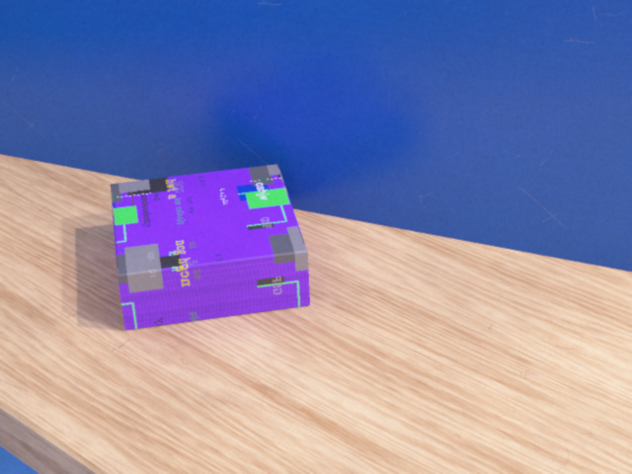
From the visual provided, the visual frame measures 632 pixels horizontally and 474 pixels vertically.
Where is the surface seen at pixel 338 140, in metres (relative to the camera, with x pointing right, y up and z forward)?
(0.012, 0.050, 0.613)

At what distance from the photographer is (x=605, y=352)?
0.530 metres

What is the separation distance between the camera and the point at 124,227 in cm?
57.4

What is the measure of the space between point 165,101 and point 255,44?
0.231 ft

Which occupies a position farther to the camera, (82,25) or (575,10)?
(82,25)

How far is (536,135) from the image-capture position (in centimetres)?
56.7

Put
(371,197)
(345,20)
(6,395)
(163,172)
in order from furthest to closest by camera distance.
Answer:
1. (163,172)
2. (371,197)
3. (345,20)
4. (6,395)

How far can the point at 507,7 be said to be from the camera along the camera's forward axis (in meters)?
0.540

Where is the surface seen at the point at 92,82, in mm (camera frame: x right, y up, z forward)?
(-126, 87, 659)

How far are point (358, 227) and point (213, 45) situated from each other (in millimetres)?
123

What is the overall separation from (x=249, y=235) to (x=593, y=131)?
0.171 m

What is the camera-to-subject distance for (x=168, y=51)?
628mm

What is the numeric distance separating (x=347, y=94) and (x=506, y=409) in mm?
188

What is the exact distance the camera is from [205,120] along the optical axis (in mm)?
641

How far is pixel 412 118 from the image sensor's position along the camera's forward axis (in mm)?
589

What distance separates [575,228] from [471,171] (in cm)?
5.9

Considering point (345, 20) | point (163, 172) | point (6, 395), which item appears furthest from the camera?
point (163, 172)

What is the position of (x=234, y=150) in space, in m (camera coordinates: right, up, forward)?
(-0.045, 0.047, 0.643)

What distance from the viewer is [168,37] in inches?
24.52

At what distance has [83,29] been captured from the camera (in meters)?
0.642

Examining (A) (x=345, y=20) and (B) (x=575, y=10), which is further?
(A) (x=345, y=20)

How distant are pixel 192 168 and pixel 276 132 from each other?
0.062 m

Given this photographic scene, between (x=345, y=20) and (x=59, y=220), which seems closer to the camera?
(x=345, y=20)
